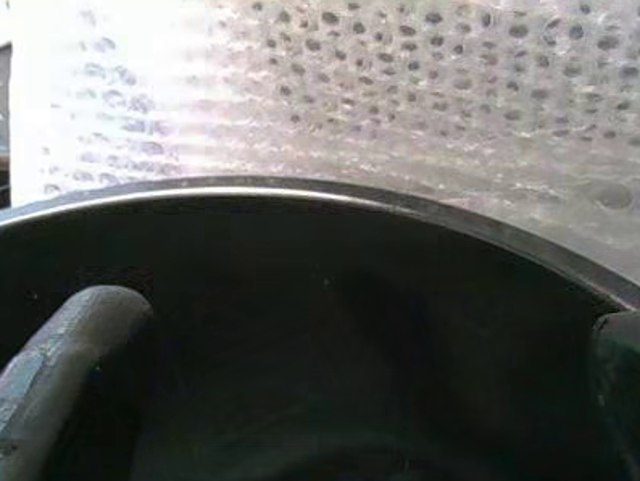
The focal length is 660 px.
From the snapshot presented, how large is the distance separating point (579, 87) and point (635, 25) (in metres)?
0.018

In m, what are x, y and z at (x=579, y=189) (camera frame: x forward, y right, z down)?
(0.171, 0.067, -0.013)

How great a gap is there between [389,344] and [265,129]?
0.280 feet

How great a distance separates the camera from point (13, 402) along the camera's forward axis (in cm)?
6.5

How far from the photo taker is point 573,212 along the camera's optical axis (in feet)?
0.571

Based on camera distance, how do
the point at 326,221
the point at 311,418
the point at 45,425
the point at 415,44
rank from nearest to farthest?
1. the point at 45,425
2. the point at 415,44
3. the point at 326,221
4. the point at 311,418

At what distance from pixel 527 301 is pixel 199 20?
0.119m

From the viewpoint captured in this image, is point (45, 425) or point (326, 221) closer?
point (45, 425)

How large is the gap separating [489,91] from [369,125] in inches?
1.37

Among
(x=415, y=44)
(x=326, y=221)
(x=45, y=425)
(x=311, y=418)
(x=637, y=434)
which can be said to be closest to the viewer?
(x=45, y=425)

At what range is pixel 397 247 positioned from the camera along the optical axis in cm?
20.1

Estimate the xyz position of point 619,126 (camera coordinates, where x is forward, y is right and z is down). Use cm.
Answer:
(15.8, 7.2, -2.7)

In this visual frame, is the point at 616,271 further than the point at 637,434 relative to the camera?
Yes

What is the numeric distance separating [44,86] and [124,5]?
0.048 metres

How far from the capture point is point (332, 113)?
7.39 inches

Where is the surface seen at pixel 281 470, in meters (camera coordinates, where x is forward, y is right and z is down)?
(0.287, -0.017, 0.102)

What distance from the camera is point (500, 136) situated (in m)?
0.173

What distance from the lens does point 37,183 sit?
23.5 centimetres

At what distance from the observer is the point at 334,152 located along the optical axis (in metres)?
0.195

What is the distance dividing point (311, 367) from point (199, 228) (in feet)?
0.234

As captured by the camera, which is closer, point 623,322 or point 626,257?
point 623,322

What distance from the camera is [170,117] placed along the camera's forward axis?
202mm

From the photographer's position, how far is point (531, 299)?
0.182 metres
